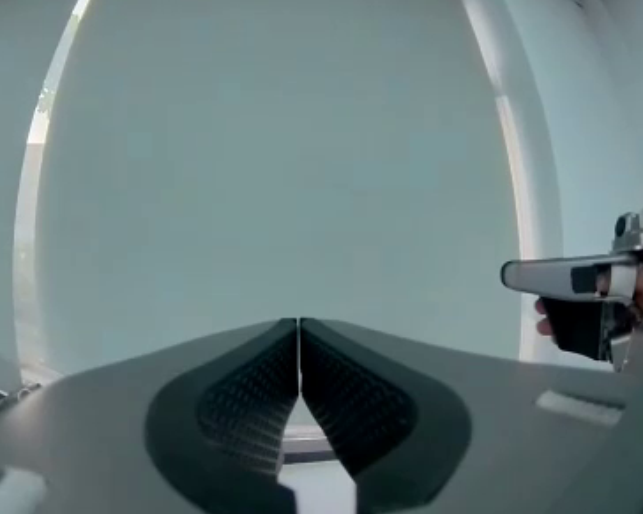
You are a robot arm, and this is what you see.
Q1. Where along the depth axis is the surface at (x=523, y=60), counting from the camera? Report lengths in cm. No need to be exact. Say it as you would aloud.
A1. seventy centimetres

Q2. Judging from the image, how far is the surface at (x=446, y=60) from the surface at (x=66, y=214)? Report lengths in cm. No need to be exact. Say it as you would aloud.
A2. one hundred forty-six centimetres

Q3. Roughly how far is the surface at (x=113, y=108) from the surface at (x=523, y=60) in the actual scene? Report lengths in cm. No need to be exact. Say it as you would aloud.
A3. one hundred forty-seven centimetres

Q4. Give the depth of the surface at (x=113, y=108) relative to the camera. Report lengths in cm. No need to be exact. Say it as you would aloud.
A4. sixty-one centimetres

Q5. What's the camera's distance to the surface at (x=446, y=60)? Report lengths in cm. No need to be exact. Say it as you would aloud.
A5. eighty centimetres

Q6. For this photo, is the surface at (x=66, y=214) or the surface at (x=486, y=110) closer to the camera?
A6. the surface at (x=66, y=214)

